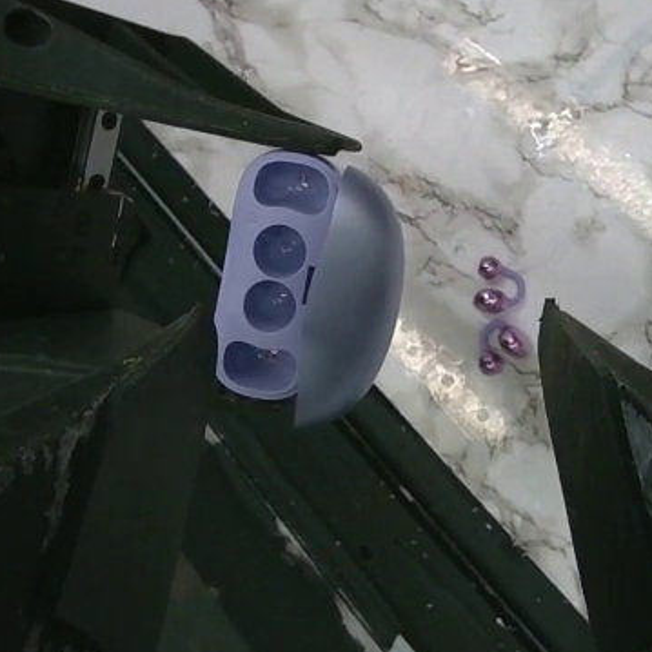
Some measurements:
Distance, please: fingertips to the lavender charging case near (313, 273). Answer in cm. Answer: 2.3
